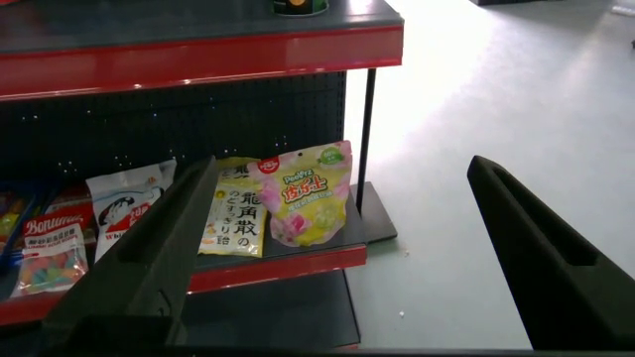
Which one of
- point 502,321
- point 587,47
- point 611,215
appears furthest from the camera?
point 587,47

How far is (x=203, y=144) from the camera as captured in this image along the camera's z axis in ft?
2.513

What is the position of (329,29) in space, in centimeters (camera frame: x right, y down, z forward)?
(1.2, -14.7, 32.1)

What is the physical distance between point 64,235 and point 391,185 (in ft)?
3.967

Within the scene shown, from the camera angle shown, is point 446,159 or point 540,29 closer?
point 446,159

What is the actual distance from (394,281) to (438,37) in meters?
2.015

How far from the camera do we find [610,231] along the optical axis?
1370 mm

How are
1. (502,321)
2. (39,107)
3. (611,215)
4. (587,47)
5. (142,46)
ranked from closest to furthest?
(142,46) < (39,107) < (502,321) < (611,215) < (587,47)

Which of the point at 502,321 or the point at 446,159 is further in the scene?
the point at 446,159

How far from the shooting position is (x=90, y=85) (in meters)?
0.302

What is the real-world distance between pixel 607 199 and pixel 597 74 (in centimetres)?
116.8

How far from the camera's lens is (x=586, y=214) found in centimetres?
142.6

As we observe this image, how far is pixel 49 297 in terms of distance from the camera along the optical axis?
0.572 meters

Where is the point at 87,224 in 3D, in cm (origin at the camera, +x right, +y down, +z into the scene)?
(-45.0, 9.0, 63.6)

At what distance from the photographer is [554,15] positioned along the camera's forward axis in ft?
9.017

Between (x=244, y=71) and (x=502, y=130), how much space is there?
1830mm

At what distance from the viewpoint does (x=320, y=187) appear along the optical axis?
1.872 ft

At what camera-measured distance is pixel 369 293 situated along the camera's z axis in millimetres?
1178

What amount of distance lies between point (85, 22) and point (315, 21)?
0.244 meters

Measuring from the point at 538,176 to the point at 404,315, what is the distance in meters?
1.010

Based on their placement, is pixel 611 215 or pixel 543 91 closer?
pixel 611 215

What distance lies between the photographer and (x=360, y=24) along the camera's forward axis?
32.5cm

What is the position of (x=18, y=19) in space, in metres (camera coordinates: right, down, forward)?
(-0.330, -0.176, 0.360)
